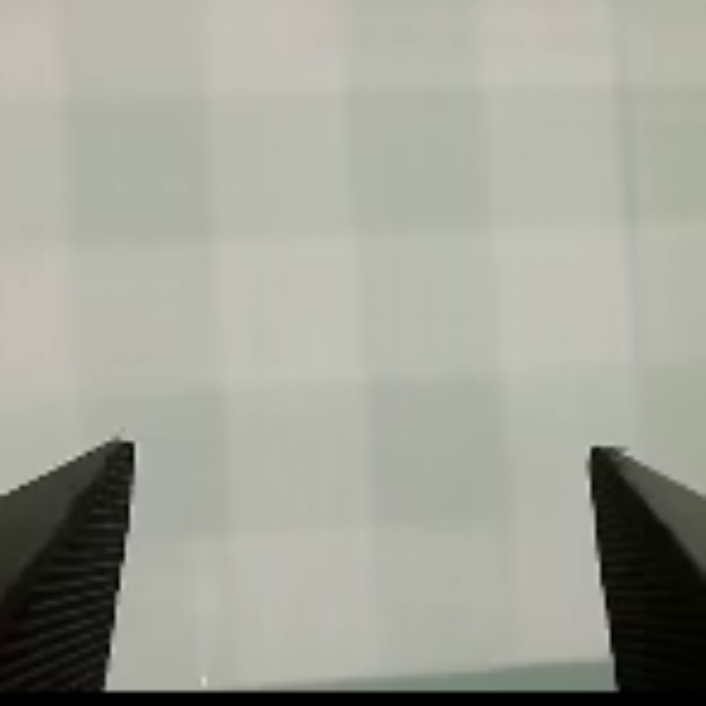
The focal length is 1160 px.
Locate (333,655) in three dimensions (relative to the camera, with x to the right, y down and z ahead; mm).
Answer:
(-5, 82, 315)

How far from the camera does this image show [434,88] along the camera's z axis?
31.5 cm

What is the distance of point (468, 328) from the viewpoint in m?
0.318

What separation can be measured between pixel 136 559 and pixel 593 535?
0.124m

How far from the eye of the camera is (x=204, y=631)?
1.024ft

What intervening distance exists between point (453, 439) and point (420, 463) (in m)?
0.011

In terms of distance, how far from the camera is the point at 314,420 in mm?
315

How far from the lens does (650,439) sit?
32.2 cm

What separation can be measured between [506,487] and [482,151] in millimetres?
93

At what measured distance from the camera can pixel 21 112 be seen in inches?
12.08

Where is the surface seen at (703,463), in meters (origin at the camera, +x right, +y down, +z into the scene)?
(0.098, 0.031, 0.323)

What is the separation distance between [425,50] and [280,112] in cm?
4.3

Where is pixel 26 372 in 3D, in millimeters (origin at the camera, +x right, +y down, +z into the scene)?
(-87, 5, 308)

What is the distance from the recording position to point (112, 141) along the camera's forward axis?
1.015 feet

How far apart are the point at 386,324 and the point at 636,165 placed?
0.275 feet

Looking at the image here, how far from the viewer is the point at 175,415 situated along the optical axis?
12.27 inches

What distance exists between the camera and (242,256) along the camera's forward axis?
31.2cm

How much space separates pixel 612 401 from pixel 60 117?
169mm
